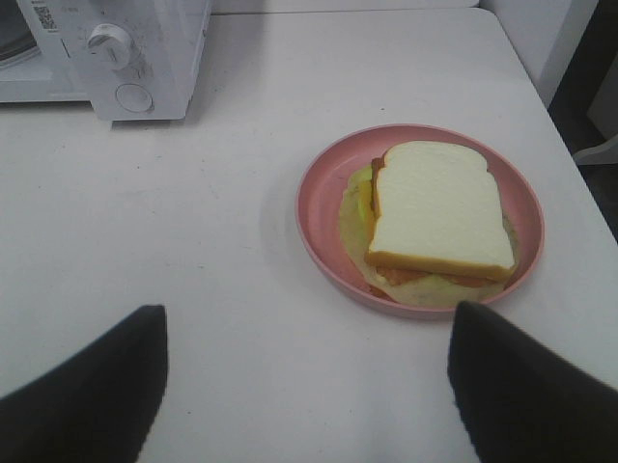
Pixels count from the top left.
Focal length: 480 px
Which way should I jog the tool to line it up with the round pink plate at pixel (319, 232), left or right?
Right

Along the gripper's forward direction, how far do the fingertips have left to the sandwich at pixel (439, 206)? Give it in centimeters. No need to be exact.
Around 26 centimetres

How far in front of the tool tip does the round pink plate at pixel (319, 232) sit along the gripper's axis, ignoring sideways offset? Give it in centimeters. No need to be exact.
Around 29 centimetres

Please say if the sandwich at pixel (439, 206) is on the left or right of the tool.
Right

